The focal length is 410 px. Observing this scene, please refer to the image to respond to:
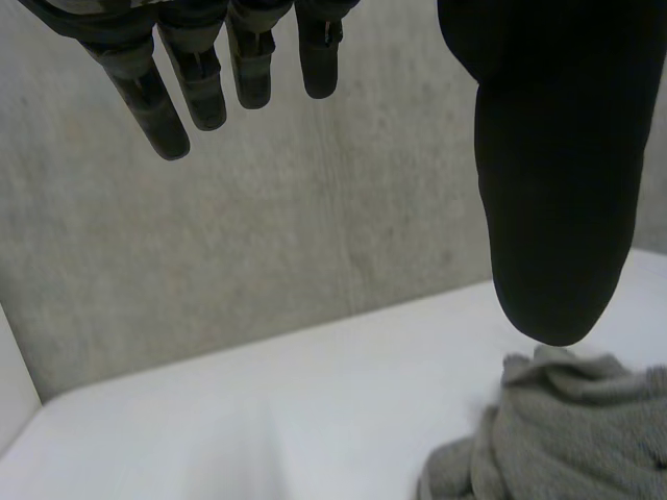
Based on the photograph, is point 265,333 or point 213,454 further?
point 265,333

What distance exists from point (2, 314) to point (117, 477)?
35.7cm

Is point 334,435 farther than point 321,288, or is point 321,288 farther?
point 321,288

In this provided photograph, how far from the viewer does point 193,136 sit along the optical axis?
66.7 cm

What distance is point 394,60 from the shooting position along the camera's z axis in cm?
72.3

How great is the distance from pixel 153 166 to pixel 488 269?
67.6 cm

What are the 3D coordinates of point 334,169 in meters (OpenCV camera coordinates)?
(-0.001, -0.152, 0.737)

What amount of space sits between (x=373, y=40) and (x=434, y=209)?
0.328 m

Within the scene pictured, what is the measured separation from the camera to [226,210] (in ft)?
2.316

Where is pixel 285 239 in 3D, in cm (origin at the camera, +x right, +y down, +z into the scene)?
(-8.9, -2.6, 74.3)

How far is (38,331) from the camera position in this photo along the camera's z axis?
26.58 inches

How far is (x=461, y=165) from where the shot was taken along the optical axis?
799 millimetres

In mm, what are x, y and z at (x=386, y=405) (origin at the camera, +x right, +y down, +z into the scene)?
(69, 203, 543)

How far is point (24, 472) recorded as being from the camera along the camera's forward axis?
0.516m

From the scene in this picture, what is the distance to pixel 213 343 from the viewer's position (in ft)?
2.463

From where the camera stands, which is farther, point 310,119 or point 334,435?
point 310,119

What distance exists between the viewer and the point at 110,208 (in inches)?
26.00

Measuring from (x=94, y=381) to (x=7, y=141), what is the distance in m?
0.414

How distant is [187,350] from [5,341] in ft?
0.893

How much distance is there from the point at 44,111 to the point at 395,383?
2.169ft

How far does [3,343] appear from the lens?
2.064 ft
